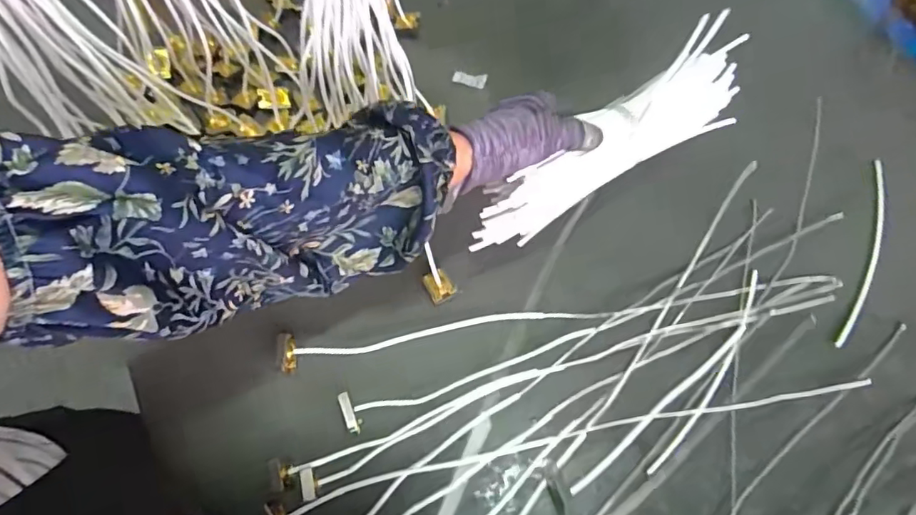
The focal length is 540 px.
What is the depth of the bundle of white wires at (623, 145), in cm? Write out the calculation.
Opposite edges: (471, 250), (748, 35)
Real span ≈ 31.9 cm
Apparent span = √((748 − 471)² + (250 − 35)²) = 351 px
Depth = focal length × real span / apparent span = 540 × 31.9 / 351 = 49.1 cm
